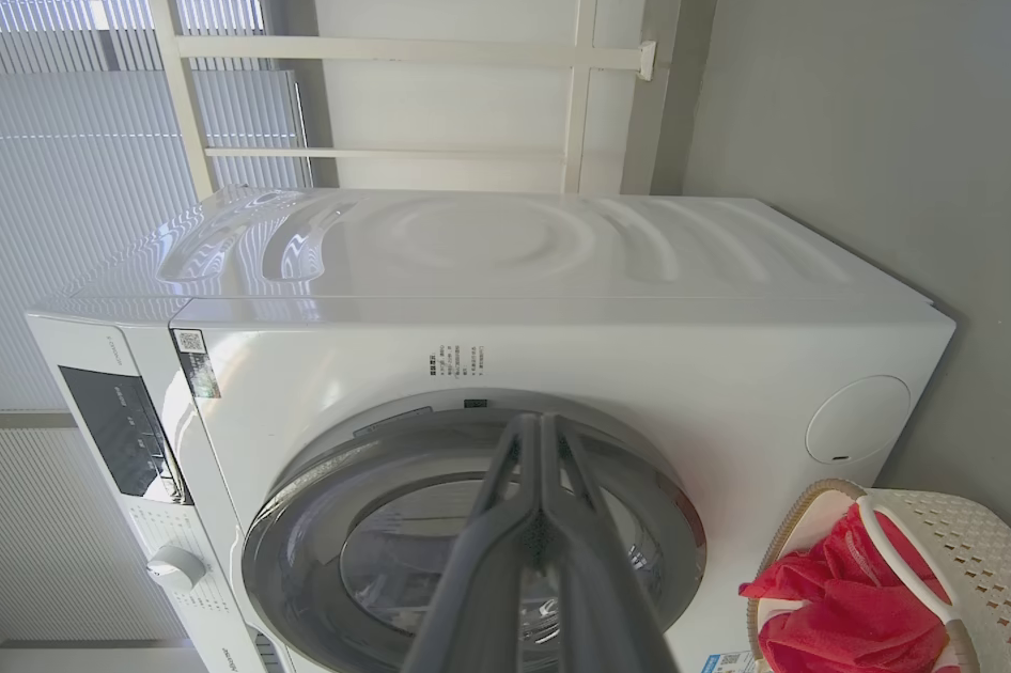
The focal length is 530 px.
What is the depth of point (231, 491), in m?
0.488
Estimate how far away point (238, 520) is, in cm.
50.8
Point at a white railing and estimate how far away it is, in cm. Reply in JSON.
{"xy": [578, 56], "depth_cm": 97.6}
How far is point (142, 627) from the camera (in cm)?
175.6
